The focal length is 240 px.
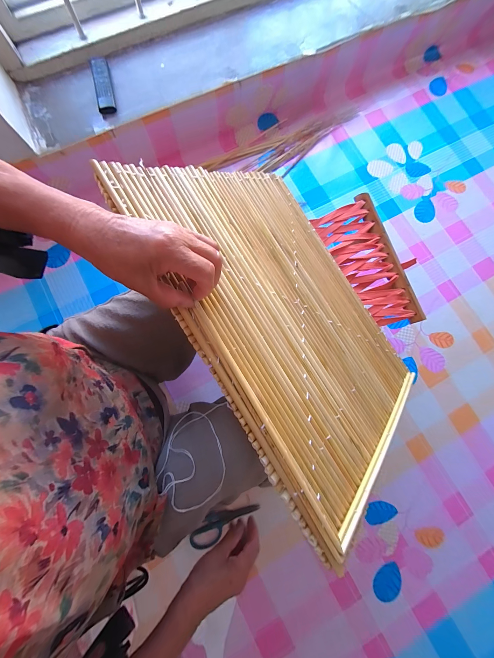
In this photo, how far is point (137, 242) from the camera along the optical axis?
0.193 metres

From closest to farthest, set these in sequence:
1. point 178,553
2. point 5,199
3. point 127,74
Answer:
1. point 5,199
2. point 178,553
3. point 127,74

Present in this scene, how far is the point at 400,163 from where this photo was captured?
2.572ft

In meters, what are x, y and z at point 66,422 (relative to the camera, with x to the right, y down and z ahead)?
(-0.162, 0.084, 0.215)

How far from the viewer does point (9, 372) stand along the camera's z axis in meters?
0.187

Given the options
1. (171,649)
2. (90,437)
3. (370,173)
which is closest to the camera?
(90,437)

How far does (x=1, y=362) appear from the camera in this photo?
19.0cm

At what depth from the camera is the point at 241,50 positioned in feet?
2.201

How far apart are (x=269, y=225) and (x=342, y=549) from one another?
0.420 m

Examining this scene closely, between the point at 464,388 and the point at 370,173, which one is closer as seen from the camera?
the point at 464,388

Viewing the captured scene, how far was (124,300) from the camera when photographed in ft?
1.103

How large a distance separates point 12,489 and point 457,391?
35.82 inches

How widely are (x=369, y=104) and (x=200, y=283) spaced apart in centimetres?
104.9

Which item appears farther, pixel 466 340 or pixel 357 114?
pixel 357 114

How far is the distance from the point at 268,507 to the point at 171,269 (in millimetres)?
663

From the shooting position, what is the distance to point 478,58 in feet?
2.708

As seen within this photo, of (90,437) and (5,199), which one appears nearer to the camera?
(5,199)

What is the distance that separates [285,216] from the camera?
0.425 m

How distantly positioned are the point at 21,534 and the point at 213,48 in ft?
3.474

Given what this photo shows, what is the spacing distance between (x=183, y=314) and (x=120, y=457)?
16.3cm

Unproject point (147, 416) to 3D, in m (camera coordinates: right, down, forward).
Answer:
(-0.140, 0.124, 0.337)

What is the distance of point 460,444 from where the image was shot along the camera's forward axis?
0.667 m

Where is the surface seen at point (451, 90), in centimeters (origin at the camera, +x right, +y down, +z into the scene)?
(69.9, -81.3, 81.5)
